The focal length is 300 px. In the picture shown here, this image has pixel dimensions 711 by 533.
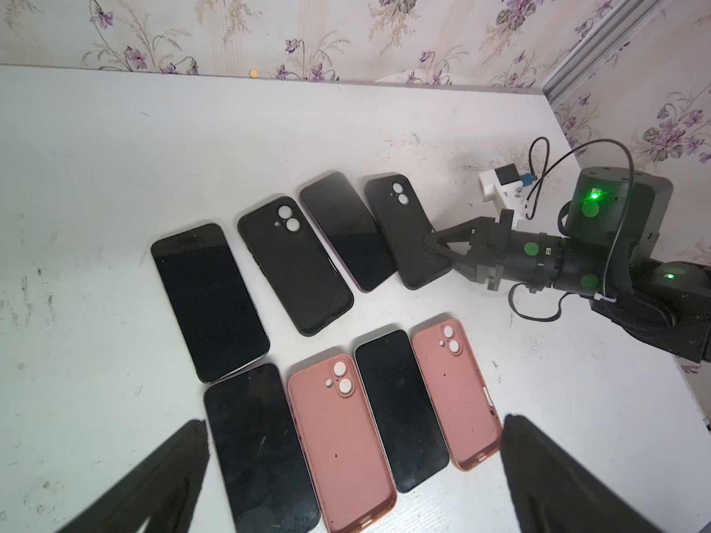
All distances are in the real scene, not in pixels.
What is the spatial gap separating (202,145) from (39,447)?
1.018 ft

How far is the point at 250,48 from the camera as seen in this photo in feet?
1.36

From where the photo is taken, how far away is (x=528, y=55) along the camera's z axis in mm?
583

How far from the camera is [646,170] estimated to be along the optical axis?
56.7 centimetres

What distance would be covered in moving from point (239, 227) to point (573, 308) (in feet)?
1.64

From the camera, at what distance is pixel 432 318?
0.39 m

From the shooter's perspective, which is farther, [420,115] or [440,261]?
[420,115]

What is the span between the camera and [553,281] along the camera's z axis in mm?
338

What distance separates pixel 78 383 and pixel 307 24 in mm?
471

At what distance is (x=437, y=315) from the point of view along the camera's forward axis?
0.39 metres

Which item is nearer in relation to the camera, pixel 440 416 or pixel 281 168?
pixel 440 416

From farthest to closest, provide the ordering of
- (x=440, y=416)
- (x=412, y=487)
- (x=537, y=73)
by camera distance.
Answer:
1. (x=537, y=73)
2. (x=440, y=416)
3. (x=412, y=487)

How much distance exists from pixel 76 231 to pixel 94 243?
0.02 metres

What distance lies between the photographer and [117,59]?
36.7cm

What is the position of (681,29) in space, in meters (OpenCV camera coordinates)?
(0.541, -0.368, 0.492)

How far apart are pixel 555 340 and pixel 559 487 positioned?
0.44 meters

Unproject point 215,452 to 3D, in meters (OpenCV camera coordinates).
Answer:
(-0.128, 0.160, 0.281)

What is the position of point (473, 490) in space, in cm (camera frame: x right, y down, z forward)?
(13.3, 23.4, 34.0)

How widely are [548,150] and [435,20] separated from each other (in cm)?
30.6

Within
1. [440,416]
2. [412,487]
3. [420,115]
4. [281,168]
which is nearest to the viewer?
[412,487]

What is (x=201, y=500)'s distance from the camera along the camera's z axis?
268mm

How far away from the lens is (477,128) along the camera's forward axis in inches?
21.00

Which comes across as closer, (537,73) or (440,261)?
(440,261)
